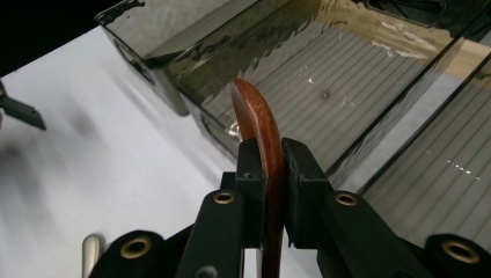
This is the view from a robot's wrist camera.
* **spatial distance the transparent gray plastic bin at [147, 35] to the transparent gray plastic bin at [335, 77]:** 273 millimetres
